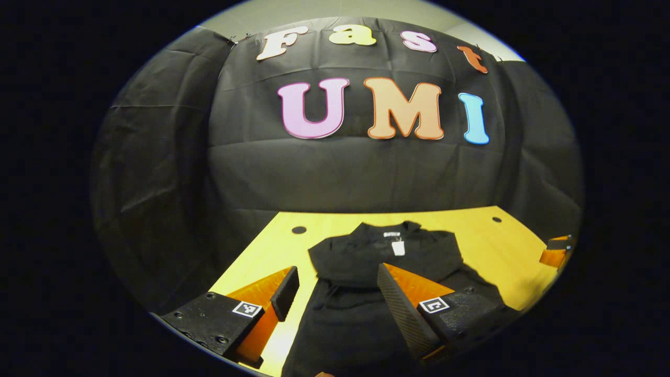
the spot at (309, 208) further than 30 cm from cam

yes

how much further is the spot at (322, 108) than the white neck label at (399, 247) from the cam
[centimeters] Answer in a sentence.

The depth gap between the white neck label at (399, 247) and the farther spot at (322, 108) is 19.7 cm.

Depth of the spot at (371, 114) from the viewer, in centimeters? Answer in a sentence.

The spot at (371, 114) sits 56.6 cm from the camera.

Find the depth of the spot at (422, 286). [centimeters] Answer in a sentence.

Measured from the camera, the spot at (422, 286) is 8.4 cm away.

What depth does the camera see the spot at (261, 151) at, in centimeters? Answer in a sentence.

The camera sees the spot at (261, 151) at a depth of 65.8 cm.

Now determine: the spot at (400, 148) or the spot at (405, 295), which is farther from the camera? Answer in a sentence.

Comparing the spot at (400, 148) with the spot at (405, 295), the object at greater depth is the spot at (400, 148).

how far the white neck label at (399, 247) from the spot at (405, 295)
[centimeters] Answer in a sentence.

The distance of the white neck label at (399, 247) from the spot at (405, 295) is about 35.8 cm.

